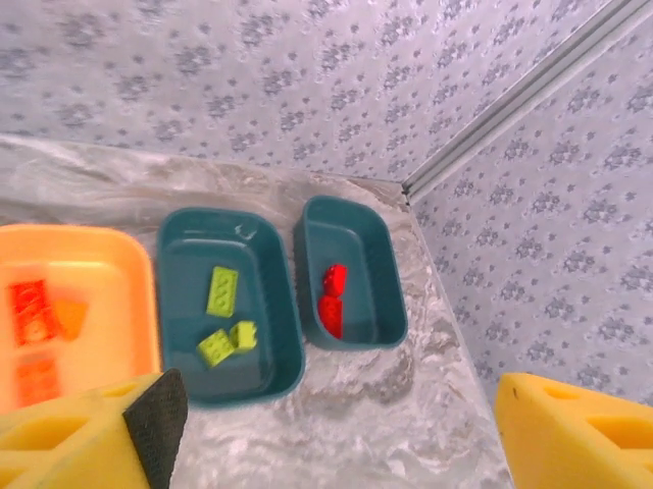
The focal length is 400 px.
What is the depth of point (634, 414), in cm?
6.9
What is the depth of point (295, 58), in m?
0.528
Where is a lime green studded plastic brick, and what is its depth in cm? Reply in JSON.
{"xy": [220, 305], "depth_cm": 51.8}
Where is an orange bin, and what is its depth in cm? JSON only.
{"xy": [92, 270], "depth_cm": 46.1}
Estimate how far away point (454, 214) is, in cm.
85.3
